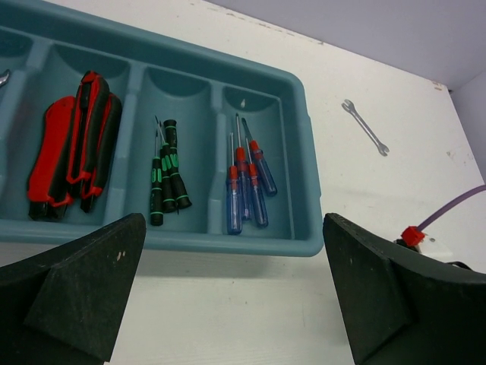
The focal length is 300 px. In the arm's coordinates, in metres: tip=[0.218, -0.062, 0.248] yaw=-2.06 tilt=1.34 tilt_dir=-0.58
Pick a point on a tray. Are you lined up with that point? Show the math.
Tray: at (168, 77)
Going straight down, the gripper lands at: (166, 283)
Error right in the picture ≈ -0.034 m
Error up in the picture ≈ 0.291 m
Picture right, in the arm's axes = (cos(yaw), sin(yaw)) = (cos(-2.06), sin(-2.06)) = (-0.470, -0.883)
Picture up, in the arm's axes = (-sin(yaw), cos(yaw)) = (0.883, -0.470)
Move = error right · picture right + error up · picture up = -0.034 · (-0.470, -0.883) + 0.291 · (0.883, -0.470) = (0.273, -0.107) m
New position = tip + move = (0.218, -0.062) + (0.273, -0.107) = (0.491, -0.169) m
Distance to move = √(0.273² + (-0.107)²) = 0.293 m
Lined up (within 0.02 m)? 0.293 ≥ 0.02, so no
